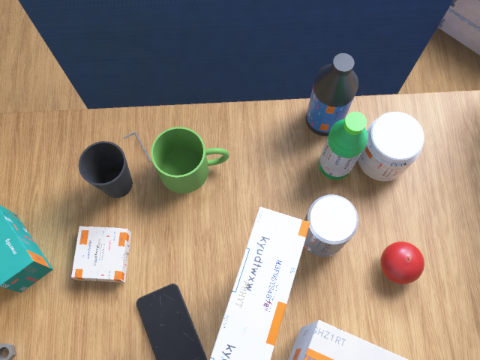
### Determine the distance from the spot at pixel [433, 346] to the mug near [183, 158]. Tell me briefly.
Just about 50 cm.

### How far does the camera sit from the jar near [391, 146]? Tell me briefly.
Approximately 78 cm.

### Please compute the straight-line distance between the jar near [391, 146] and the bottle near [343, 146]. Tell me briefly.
approx 9 cm

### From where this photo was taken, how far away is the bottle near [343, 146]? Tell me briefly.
Roughly 75 cm.

